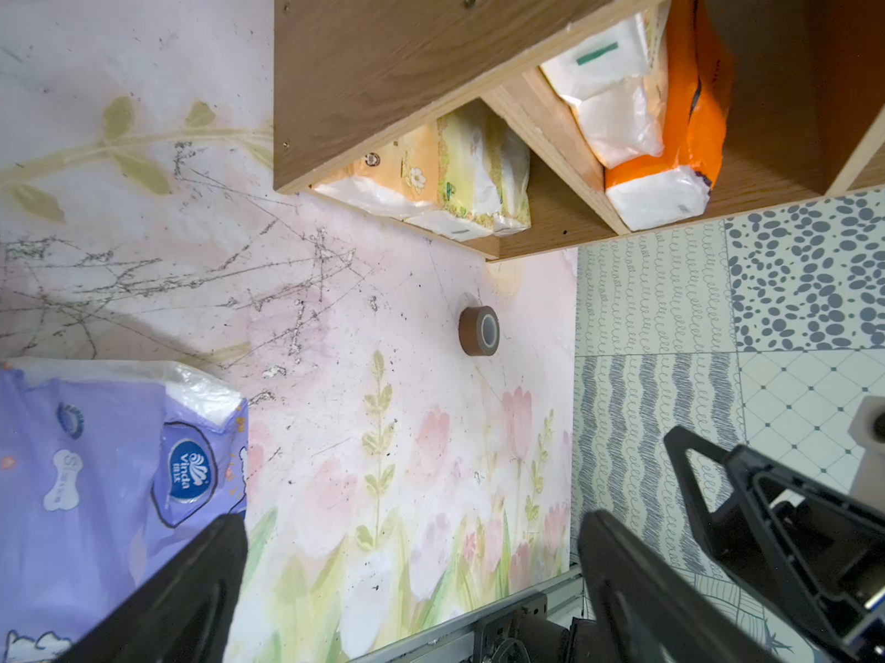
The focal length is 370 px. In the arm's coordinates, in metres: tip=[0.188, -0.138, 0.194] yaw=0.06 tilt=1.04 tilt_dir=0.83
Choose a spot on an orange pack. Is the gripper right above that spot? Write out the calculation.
Orange pack: at (698, 58)
Spot straight below the gripper: (195, 468)
Gap right in the picture ≈ 0.251 m
Gap up in the picture ≈ 0.267 m
Picture right, in the arm's axes = (cos(yaw), sin(yaw)) = (cos(0.06), sin(0.06)) = (0.998, 0.060)
Picture up, in the arm's axes = (-sin(yaw), cos(yaw)) = (-0.060, 0.998)
Move = gap right × picture right + gap up × picture up = 0.251 × (0.998, 0.060) + 0.267 × (-0.060, 0.998) = (0.234, 0.282) m
Goal = tip + move = (0.188, -0.138) + (0.234, 0.282) = (0.422, 0.144) m
Length of the move = √(0.234² + 0.282²) = 0.366 m
Lined up (within 0.02 m)? 0.366 ≥ 0.02, so no
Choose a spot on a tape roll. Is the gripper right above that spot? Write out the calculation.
Tape roll: at (480, 327)
Spot straight below the gripper: (195, 468)
Gap right in the picture ≈ 0.302 m
Gap up in the picture ≈ 0.103 m
Picture right, in the arm's axes = (cos(yaw), sin(yaw)) = (cos(0.06), sin(0.06)) = (0.998, 0.060)
Picture up, in the arm's axes = (-sin(yaw), cos(yaw)) = (-0.060, 0.998)
Move = gap right × picture right + gap up × picture up = 0.302 × (0.998, 0.060) + 0.103 × (-0.060, 0.998) = (0.295, 0.121) m
Goal = tip + move = (0.188, -0.138) + (0.295, 0.121) = (0.483, -0.017) m
Length of the move = √(0.295² + 0.121²) = 0.319 m
Lined up (within 0.02 m)? 0.319 ≥ 0.02, so no
